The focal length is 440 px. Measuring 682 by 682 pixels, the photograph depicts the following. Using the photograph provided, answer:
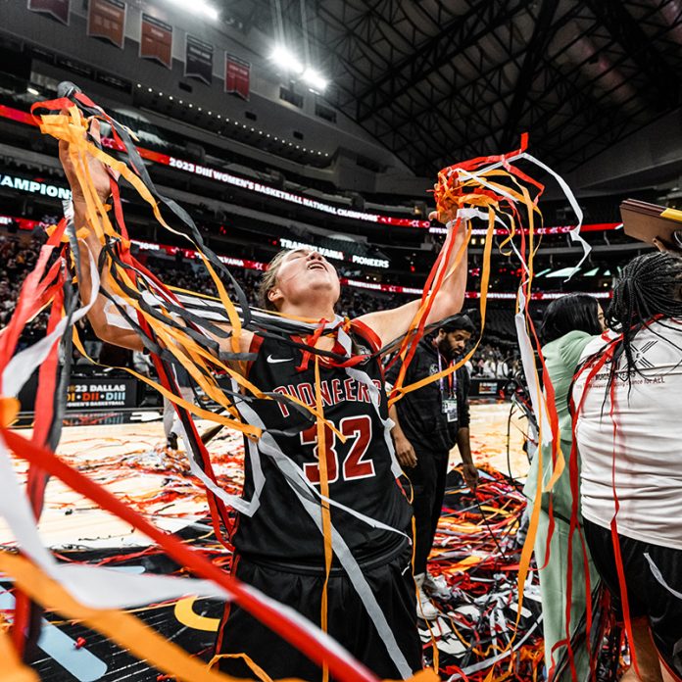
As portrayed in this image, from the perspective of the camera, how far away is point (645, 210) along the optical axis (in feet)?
5.68

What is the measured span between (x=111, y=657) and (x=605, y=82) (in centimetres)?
2415

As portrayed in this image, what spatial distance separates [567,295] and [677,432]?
3.30ft

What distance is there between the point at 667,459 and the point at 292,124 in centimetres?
2544

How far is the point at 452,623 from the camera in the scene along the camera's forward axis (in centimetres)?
228

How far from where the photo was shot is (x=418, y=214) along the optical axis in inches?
1108

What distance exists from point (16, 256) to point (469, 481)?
18.4 metres

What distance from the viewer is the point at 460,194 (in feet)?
5.21

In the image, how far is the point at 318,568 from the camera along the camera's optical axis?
46.1 inches

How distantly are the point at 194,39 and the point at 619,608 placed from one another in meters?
21.3

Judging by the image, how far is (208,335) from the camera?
1.31 meters

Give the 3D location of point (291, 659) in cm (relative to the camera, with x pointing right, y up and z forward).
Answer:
(-13, -81, 113)

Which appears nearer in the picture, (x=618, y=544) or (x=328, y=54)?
(x=618, y=544)

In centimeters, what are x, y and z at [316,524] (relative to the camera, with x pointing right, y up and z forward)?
(-6, -50, 120)

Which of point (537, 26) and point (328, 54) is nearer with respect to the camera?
point (537, 26)

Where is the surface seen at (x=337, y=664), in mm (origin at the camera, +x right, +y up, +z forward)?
(-3, -324, 443)

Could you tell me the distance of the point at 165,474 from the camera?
4.64 m

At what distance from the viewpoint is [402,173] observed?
94.9ft

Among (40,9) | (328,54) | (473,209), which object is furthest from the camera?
(328,54)

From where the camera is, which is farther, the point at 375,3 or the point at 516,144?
the point at 516,144

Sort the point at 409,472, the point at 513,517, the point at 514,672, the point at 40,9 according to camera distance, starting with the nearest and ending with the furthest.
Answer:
the point at 514,672
the point at 409,472
the point at 513,517
the point at 40,9

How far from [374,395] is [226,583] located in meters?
0.95

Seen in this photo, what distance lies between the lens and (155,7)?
1756 cm
